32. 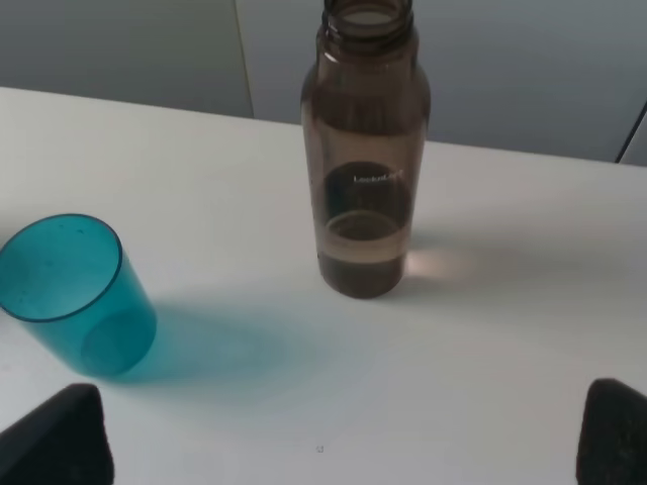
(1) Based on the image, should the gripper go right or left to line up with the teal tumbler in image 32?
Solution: Left
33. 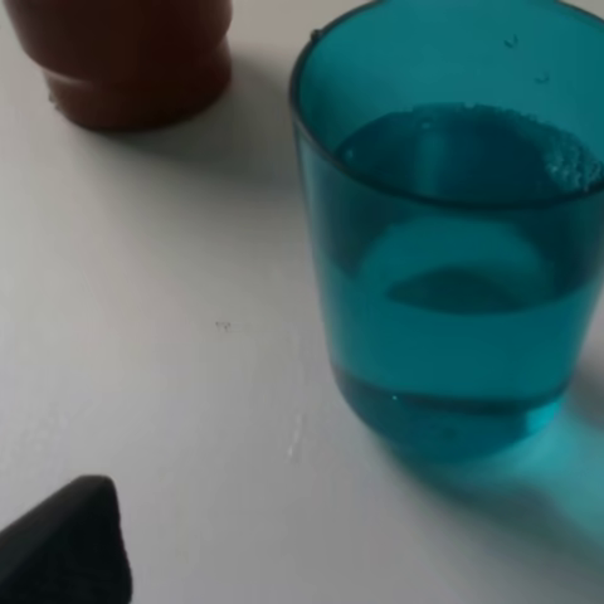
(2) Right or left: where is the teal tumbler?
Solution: Right
